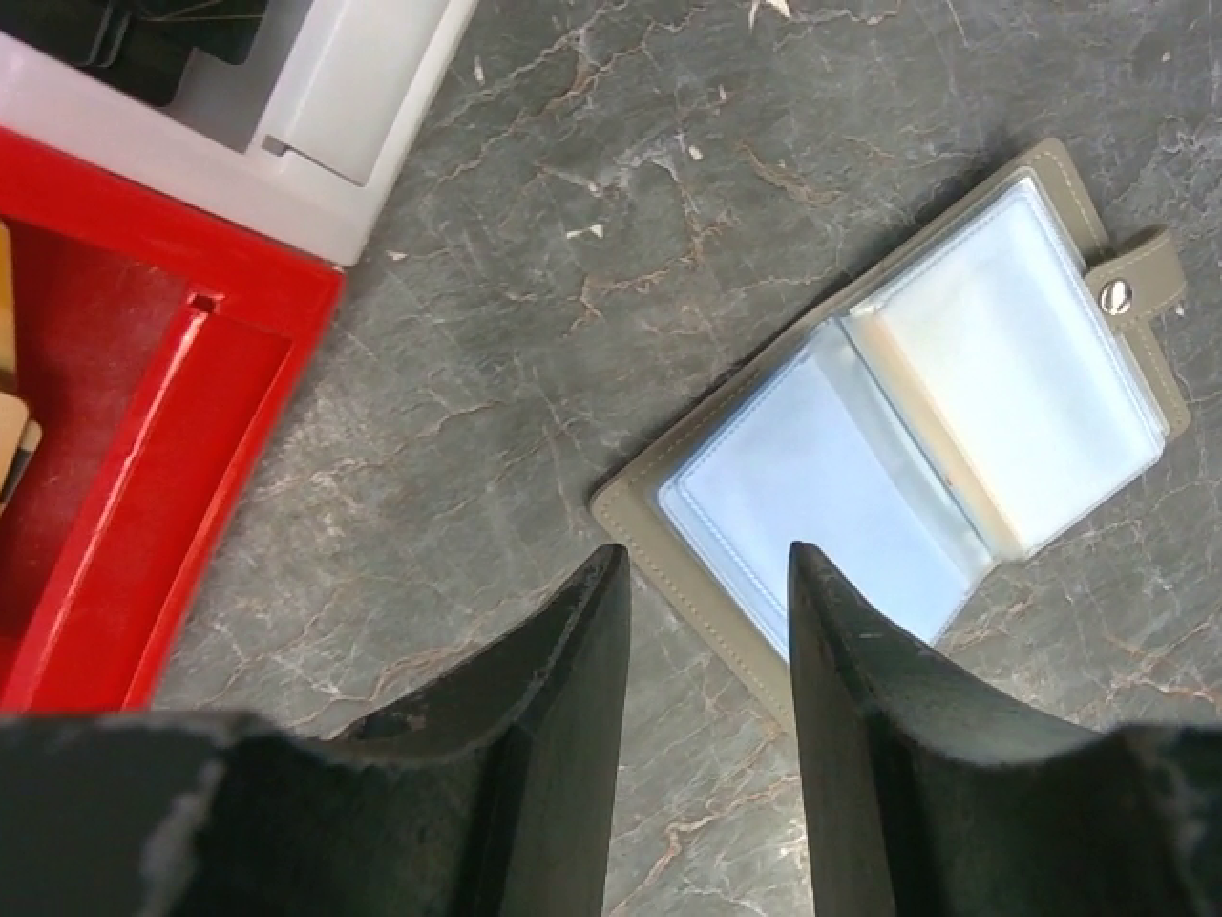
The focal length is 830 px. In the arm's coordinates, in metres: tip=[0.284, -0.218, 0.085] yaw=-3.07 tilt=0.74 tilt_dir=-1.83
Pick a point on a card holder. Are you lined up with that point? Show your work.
Card holder: pixel (955, 405)
Where the gripper would land if lowered vertically: (631, 482)
Error right in the picture ≈ 0.087 m
Error up in the picture ≈ 0.018 m
Picture right, in the arm's axes = (cos(yaw), sin(yaw)) = (cos(-3.07), sin(-3.07)) = (-0.997, -0.072)
Picture up, in the arm's axes = (-sin(yaw), cos(yaw)) = (0.072, -0.997)
Move = error right × picture right + error up × picture up = 0.087 × (-0.997, -0.072) + 0.018 × (0.072, -0.997) = (-0.085, -0.024) m
Goal = tip + move = (0.284, -0.218) + (-0.085, -0.024) = (0.199, -0.242) m
Distance to move = √((-0.085)² + (-0.024)²) = 0.088 m
Lined up (within 0.02 m)? 0.088 ≥ 0.02, so no
